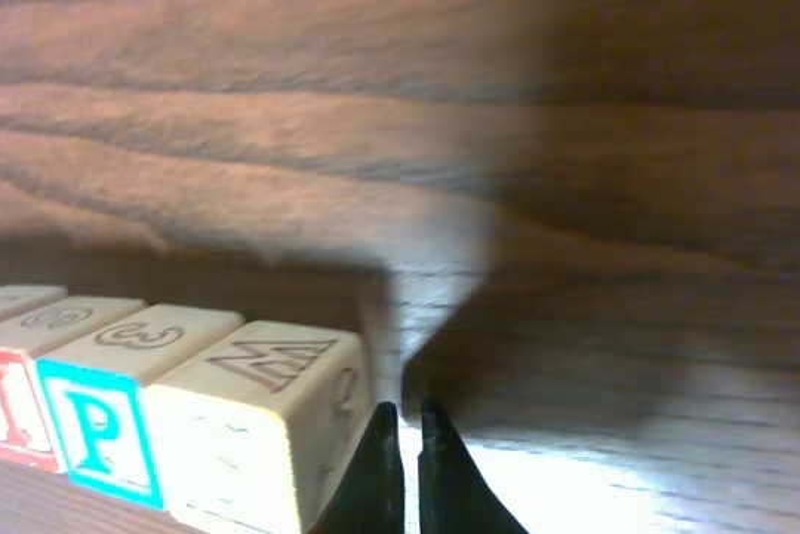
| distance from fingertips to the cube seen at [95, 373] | 2 inches |
